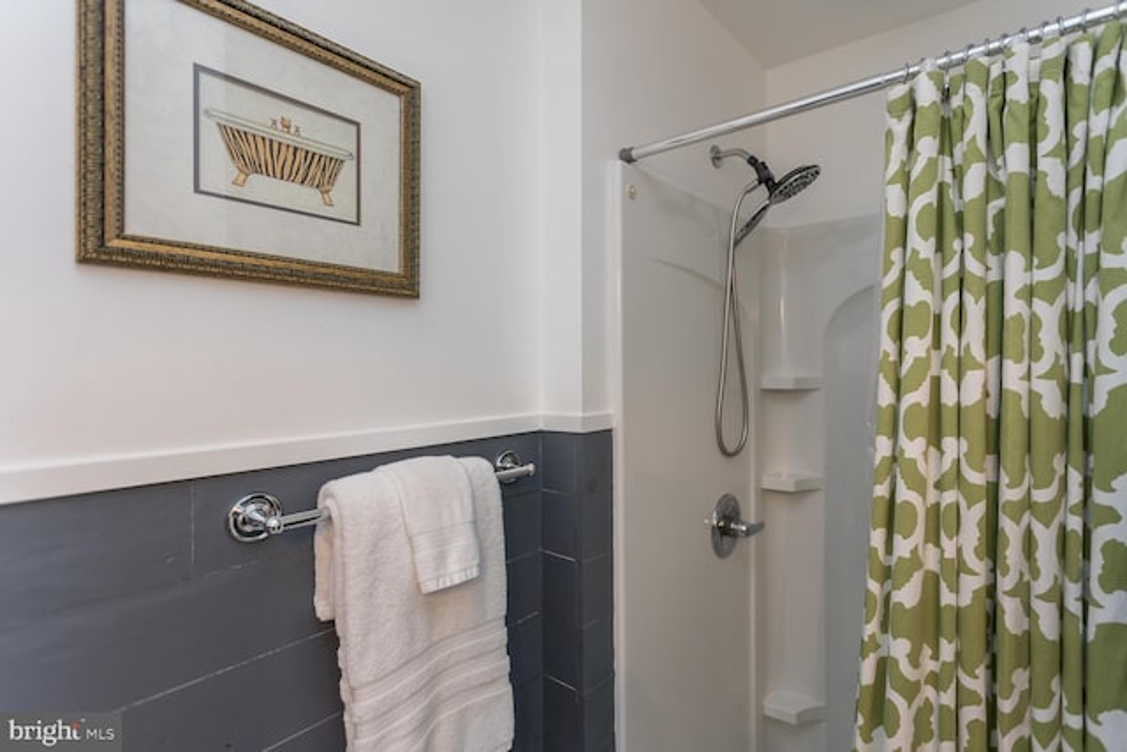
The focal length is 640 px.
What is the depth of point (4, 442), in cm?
76.5
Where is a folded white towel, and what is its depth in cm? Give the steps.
Location: (439, 520)
Edges: (425, 457), (453, 585)
Size in pixels = √((453 − 425)² + (585 − 457)²) = 131 px
True size ≈ 21.0 cm
Distance = focal length × true size / size in pixels = 640 × 21.0 / 131 = 102.6 cm
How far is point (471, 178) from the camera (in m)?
1.27
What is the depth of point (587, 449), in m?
1.33
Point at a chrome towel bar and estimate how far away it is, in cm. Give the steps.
Location: (273, 522)
Edges: (228, 525), (534, 465)
Size in pixels = √((534 − 228)² + (525 − 465)²) = 312 px
True size ≈ 45.2 cm
Distance = focal length × true size / size in pixels = 640 × 45.2 / 312 = 92.7 cm
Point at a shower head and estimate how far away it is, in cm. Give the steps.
Location: (768, 176)
Edges: (708, 152), (807, 187)
Size in pixels = √((807 − 708)² + (187 − 152)²) = 105 px
True size ≈ 27.3 cm
Distance = focal length × true size / size in pixels = 640 × 27.3 / 105 = 166.4 cm
